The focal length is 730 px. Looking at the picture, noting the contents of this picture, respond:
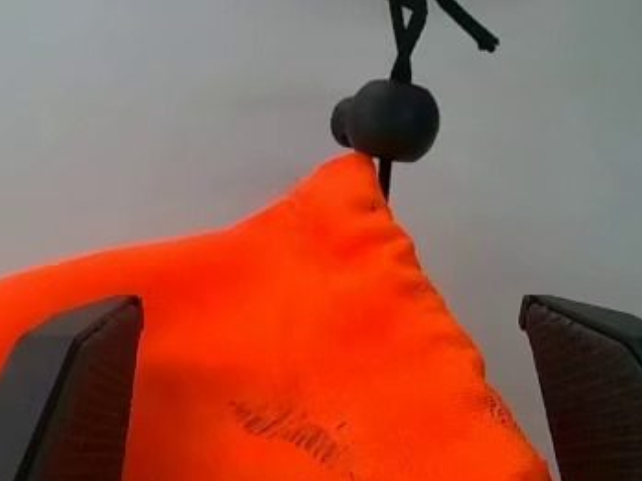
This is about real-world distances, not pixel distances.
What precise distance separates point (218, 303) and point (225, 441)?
23mm

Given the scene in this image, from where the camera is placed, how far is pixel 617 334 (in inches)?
3.21

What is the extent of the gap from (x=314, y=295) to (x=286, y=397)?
0.057 feet

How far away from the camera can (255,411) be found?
0.102 metres

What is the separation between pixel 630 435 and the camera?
76 millimetres

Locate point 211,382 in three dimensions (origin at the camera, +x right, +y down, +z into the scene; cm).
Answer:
(-1.6, 2.1, 10.6)

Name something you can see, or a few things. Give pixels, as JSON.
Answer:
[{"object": "black cord bead", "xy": [390, 120]}]

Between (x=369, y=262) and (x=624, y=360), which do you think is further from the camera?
(x=369, y=262)

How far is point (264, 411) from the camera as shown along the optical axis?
0.102 metres

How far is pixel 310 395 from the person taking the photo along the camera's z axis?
0.103m

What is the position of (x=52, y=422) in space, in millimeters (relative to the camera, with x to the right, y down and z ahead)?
(-25, 17, 66)

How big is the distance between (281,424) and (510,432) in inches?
1.19

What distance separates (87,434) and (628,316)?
0.064m

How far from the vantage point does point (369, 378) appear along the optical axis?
0.339 ft

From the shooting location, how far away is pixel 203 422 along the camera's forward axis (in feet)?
0.332

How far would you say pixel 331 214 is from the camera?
11.7cm

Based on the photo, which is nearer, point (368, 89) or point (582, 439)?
point (582, 439)
